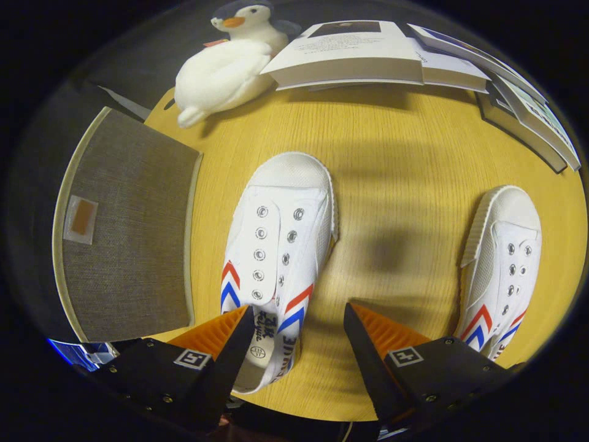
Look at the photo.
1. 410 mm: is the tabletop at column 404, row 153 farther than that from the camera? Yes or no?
No.
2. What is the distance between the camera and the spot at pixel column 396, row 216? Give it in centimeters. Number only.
16.3
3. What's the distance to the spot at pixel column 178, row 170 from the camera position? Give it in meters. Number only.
0.223
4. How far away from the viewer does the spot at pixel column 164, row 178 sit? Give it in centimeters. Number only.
20.0
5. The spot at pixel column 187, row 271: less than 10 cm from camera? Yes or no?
No.
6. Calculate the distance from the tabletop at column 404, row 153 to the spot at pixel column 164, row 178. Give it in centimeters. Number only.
26.6
